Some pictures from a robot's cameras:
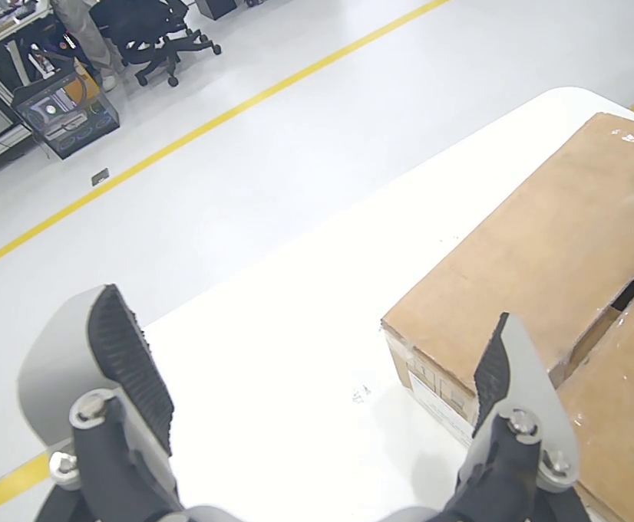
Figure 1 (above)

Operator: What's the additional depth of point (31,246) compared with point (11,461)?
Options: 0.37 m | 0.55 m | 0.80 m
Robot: 0.80 m
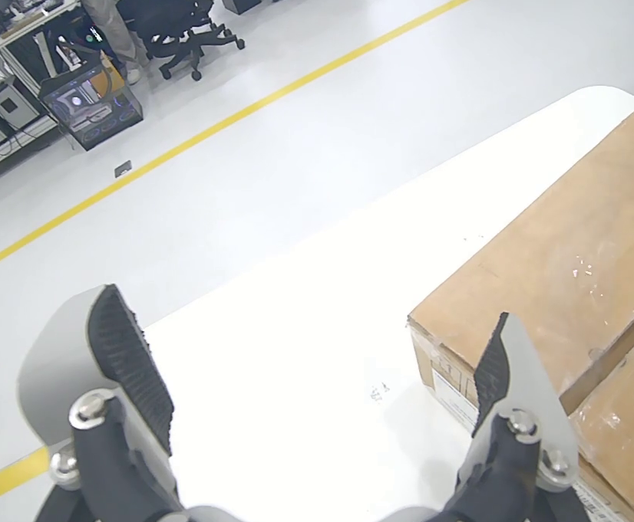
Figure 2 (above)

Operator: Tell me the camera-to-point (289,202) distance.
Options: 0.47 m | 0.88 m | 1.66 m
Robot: 1.66 m
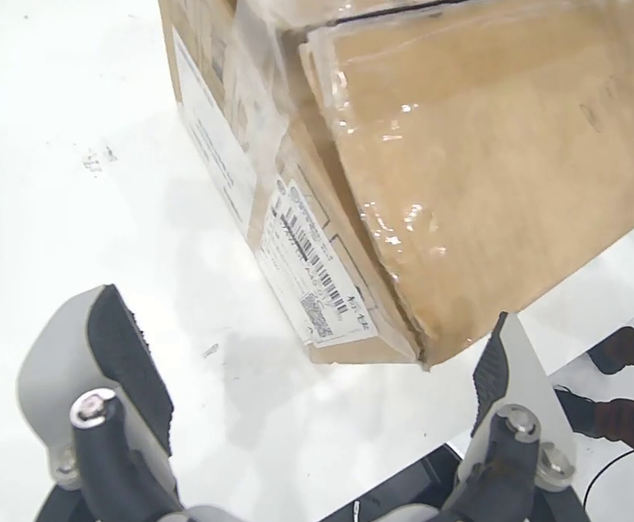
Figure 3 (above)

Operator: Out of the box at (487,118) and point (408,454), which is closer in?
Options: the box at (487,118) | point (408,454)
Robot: the box at (487,118)
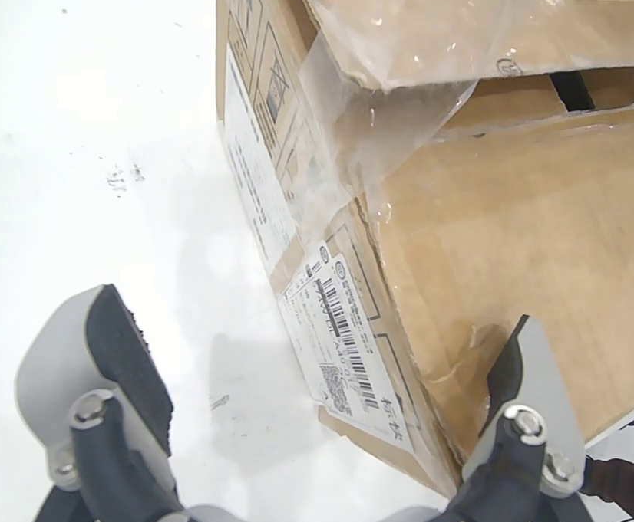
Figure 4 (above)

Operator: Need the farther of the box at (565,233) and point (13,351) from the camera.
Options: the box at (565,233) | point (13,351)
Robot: point (13,351)
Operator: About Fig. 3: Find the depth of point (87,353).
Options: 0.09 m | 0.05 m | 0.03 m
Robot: 0.09 m
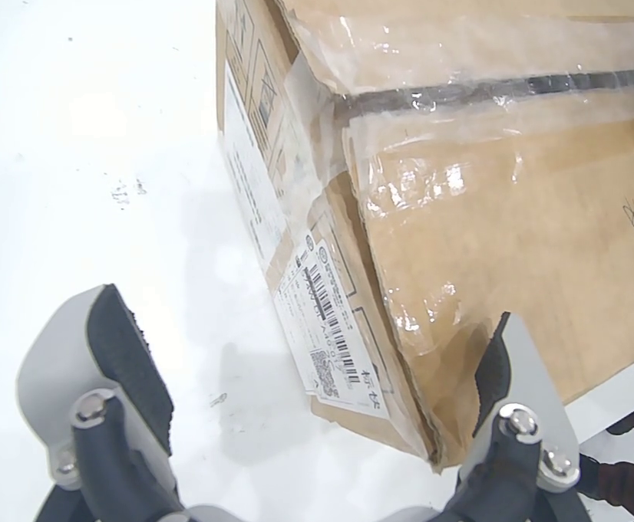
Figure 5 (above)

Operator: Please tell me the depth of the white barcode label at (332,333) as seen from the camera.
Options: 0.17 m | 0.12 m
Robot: 0.17 m
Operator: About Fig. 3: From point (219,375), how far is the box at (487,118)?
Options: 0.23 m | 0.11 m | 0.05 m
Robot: 0.23 m
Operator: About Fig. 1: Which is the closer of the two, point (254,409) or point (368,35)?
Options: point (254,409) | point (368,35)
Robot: point (254,409)
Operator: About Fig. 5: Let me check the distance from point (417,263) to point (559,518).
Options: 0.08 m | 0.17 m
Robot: 0.08 m
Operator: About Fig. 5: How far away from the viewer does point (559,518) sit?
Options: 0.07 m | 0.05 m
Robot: 0.07 m
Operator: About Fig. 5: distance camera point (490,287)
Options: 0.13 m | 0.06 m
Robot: 0.13 m
